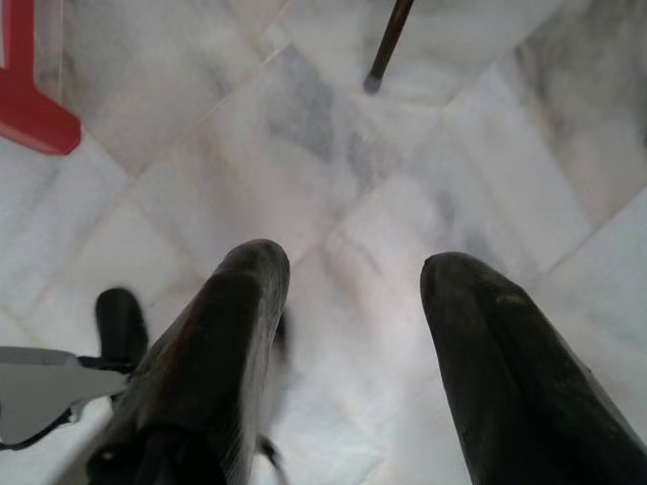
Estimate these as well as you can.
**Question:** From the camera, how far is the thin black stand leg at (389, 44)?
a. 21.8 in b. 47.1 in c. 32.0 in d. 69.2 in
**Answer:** a

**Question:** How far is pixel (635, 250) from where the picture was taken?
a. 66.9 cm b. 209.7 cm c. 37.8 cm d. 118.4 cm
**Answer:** a

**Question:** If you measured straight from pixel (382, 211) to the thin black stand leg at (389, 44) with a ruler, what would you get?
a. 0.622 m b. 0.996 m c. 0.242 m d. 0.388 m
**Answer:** c

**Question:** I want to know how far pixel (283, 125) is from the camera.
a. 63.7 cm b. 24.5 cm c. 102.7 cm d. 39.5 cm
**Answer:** a

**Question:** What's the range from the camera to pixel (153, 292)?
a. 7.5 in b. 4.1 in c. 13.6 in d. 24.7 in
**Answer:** d

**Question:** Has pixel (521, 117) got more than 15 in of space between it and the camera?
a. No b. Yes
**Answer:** b

